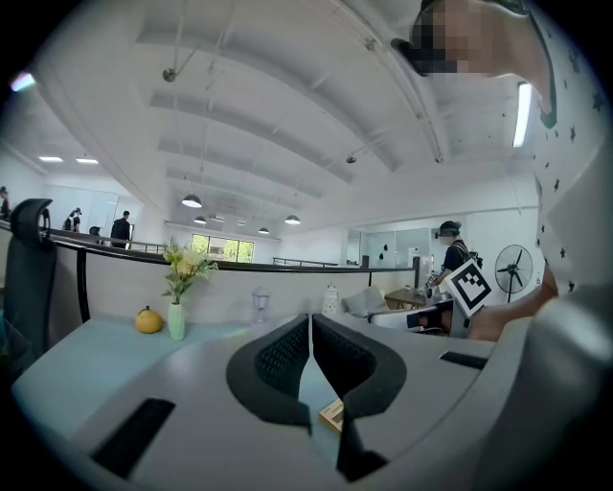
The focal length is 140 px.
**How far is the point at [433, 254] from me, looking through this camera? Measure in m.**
Approx. 3.68 m

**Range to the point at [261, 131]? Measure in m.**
Approx. 2.62 m

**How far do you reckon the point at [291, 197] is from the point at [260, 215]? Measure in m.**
Approx. 1.65 m

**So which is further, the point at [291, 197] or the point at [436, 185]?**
The point at [291, 197]

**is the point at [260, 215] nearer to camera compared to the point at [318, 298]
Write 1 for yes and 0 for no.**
0

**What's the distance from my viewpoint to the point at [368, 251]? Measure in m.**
Approx. 5.37 m

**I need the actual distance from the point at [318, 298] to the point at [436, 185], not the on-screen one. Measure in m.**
Approx. 3.76 m

